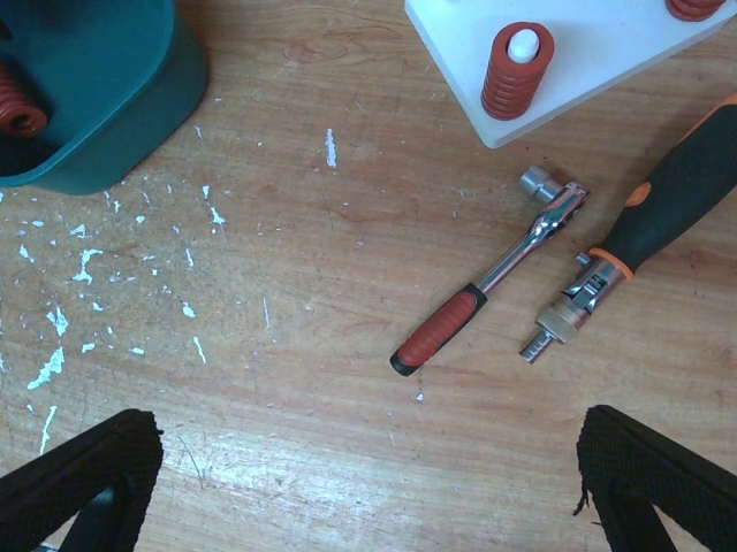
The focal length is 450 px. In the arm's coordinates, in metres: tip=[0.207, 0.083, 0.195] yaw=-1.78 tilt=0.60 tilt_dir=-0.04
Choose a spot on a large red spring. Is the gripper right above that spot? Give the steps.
Large red spring: at (510, 85)
Spot straight below the gripper: (406, 366)
Offset right in the picture ≈ 0.058 m
Offset up in the picture ≈ 0.145 m
Picture right, in the arm's axes = (cos(yaw), sin(yaw)) = (cos(-1.78), sin(-1.78)) = (-0.208, -0.978)
Picture up, in the arm's axes = (-sin(yaw), cos(yaw)) = (0.978, -0.208)
Move = offset right × picture right + offset up × picture up = 0.058 × (-0.208, -0.978) + 0.145 × (0.978, -0.208) = (0.130, -0.087) m
Goal = tip + move = (0.207, 0.083) + (0.130, -0.087) = (0.337, -0.004) m
Distance to move = √(0.130² + (-0.087)²) = 0.156 m
Lined up (within 0.02 m)? 0.156 ≥ 0.02, so no
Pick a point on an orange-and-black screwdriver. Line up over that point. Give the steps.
Orange-and-black screwdriver: at (694, 175)
Spot straight below the gripper: (406, 366)
Offset right in the picture ≈ 0.154 m
Offset up in the picture ≈ 0.100 m
Picture right, in the arm's axes = (cos(yaw), sin(yaw)) = (cos(-1.78), sin(-1.78)) = (-0.208, -0.978)
Picture up, in the arm's axes = (-sin(yaw), cos(yaw)) = (0.978, -0.208)
Move = offset right × picture right + offset up × picture up = 0.154 × (-0.208, -0.978) + 0.100 × (0.978, -0.208) = (0.066, -0.171) m
Goal = tip + move = (0.207, 0.083) + (0.066, -0.171) = (0.273, -0.088) m
Distance to move = √(0.066² + (-0.171)²) = 0.183 m
Already lined up (within 0.02 m)? 0.183 ≥ 0.02, so no
